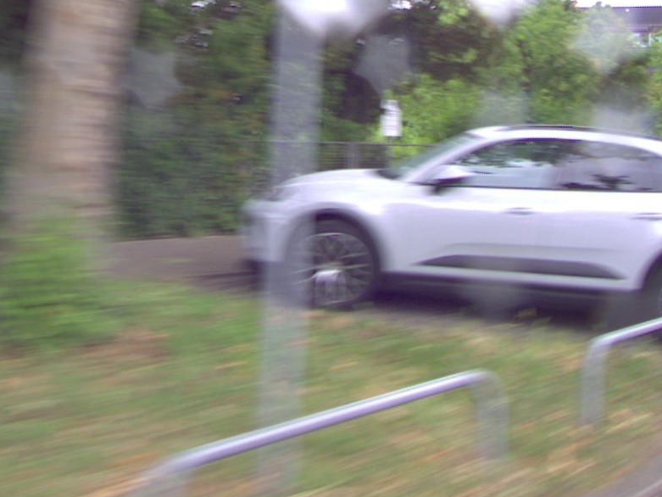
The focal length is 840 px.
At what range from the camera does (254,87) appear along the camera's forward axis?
11735mm

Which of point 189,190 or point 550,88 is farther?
point 550,88

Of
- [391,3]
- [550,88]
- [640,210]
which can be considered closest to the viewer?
[640,210]

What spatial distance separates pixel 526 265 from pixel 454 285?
1.94 ft

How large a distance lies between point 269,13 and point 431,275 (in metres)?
6.21

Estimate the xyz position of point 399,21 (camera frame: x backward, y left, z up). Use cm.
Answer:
(-1426, -115, 371)

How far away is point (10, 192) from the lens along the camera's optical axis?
5563 mm

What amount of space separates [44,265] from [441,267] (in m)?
3.34

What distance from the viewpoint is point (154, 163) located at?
10.2 metres

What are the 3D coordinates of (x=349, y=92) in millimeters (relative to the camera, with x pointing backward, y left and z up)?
(-14106, -300, 2534)

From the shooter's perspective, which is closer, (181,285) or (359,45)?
(181,285)

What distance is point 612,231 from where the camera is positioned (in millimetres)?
6928

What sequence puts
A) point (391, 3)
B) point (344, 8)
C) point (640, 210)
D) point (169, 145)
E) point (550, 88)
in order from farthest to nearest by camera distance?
point (550, 88)
point (391, 3)
point (344, 8)
point (169, 145)
point (640, 210)

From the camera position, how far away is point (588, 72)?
752 inches

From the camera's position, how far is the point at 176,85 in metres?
12.3

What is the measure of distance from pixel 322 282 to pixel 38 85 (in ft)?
9.75

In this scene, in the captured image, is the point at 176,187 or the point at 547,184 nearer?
the point at 547,184

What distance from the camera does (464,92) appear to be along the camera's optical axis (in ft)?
57.3

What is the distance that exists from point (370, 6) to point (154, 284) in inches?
329

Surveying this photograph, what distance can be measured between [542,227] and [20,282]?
406 cm

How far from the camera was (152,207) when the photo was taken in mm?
10387

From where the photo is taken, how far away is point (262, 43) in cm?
1329

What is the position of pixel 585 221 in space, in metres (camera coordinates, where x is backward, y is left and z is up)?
(-6.96, -1.99, 0.22)
